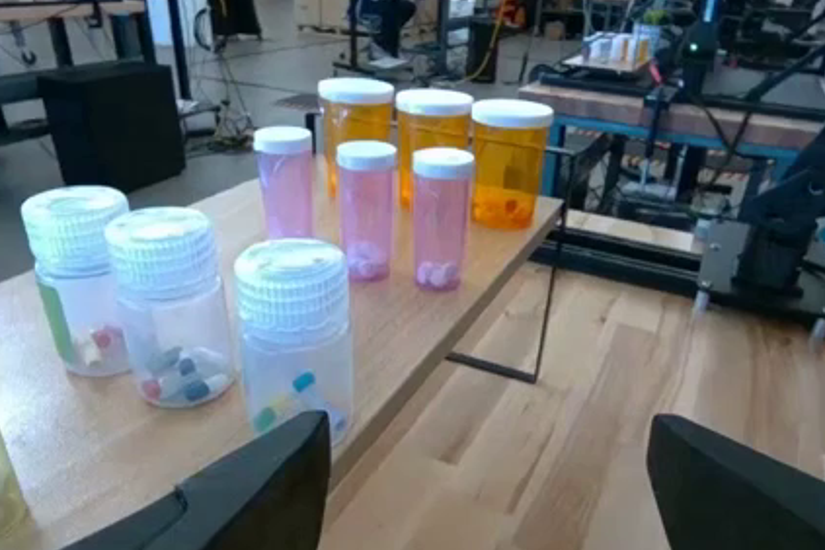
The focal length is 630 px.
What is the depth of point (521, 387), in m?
0.49
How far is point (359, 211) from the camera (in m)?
0.29
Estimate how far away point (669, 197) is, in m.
2.83
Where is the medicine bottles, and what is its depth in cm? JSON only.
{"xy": [295, 330], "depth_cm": 18.3}
